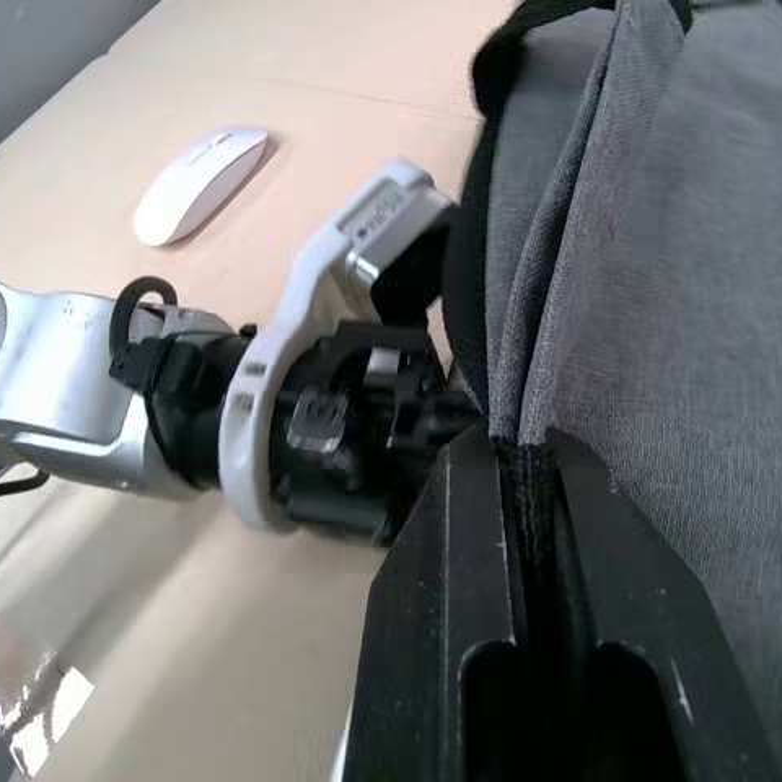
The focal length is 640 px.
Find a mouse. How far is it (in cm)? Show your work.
Position in the image: (201, 178)
Opposite edges: (141, 238), (251, 127)
Size in pixels = √((251 − 141)² + (238 − 127)²) = 156 px
Physical size ≈ 10.6 cm
Depth = focal length × physical size / size in pixels = 640 × 10.6 / 156 = 43.5 cm
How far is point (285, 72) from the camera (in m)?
0.486
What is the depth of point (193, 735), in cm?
21.9
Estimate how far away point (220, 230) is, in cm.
39.6
